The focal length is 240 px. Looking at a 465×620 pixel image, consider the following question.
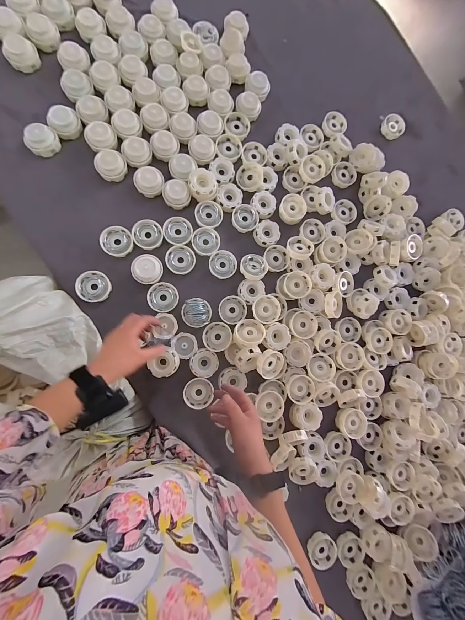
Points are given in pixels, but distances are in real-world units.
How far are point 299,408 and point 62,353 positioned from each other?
1.676 ft

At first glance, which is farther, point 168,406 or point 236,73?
point 236,73

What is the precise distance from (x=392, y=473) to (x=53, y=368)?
0.79 m

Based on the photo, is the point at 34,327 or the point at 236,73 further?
the point at 236,73

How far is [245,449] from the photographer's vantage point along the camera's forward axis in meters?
0.38

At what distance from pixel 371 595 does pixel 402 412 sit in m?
0.42

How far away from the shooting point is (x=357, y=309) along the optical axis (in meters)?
0.61

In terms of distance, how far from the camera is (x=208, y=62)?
605 mm

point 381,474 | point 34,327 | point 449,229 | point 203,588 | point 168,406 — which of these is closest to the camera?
point 203,588

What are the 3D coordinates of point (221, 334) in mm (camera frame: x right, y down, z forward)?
(-26, 57, 557)

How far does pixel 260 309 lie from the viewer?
0.56m

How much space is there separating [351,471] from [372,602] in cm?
29.5

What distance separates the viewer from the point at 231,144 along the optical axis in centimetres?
60.8

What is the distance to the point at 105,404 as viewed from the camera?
1.228 ft

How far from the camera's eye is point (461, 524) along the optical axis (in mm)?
589

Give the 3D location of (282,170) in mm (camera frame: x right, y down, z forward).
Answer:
(130, -363, 628)

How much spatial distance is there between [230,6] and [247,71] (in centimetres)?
21.8

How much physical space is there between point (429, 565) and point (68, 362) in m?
0.93

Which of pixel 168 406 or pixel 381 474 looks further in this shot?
pixel 381 474

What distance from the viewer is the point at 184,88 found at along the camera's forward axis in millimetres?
582

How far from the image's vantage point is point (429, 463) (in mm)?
595

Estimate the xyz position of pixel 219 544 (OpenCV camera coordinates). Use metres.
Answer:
(-0.012, 0.211, 0.217)

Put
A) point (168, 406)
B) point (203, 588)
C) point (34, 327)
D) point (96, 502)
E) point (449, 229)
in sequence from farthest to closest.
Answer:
point (449, 229) → point (168, 406) → point (34, 327) → point (96, 502) → point (203, 588)
